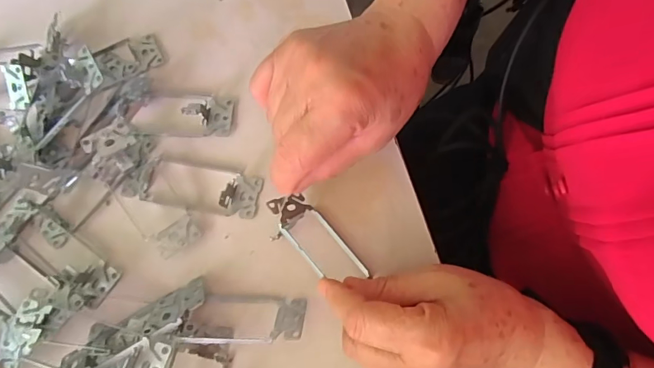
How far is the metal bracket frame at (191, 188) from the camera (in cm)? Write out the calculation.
Endpoints: (127, 176), (259, 200)
True span ~ 10.2 cm
Span in pixels = sqrt((259 - 127)**2 + (200 - 176)**2) = 134 px
Focal length ~ 430 px
Distance = focal length * true span / span in pixels = 430 * 10.2 / 134 = 32.7 cm
